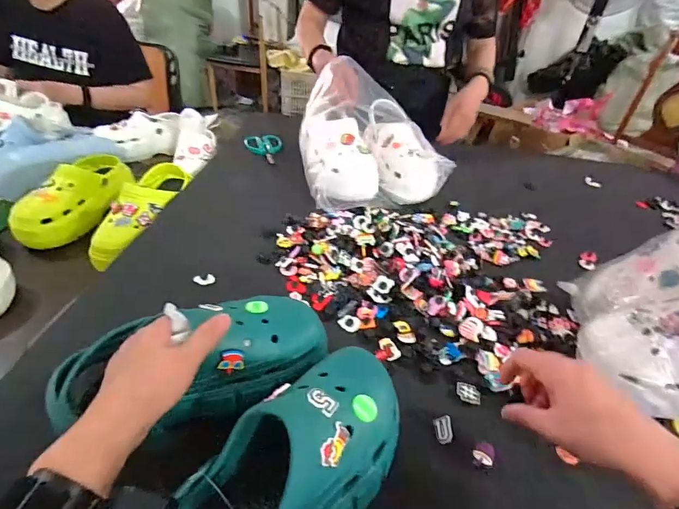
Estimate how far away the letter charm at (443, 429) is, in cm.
41.5
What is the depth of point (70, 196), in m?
0.719
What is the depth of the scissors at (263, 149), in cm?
89.8
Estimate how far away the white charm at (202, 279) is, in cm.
56.4
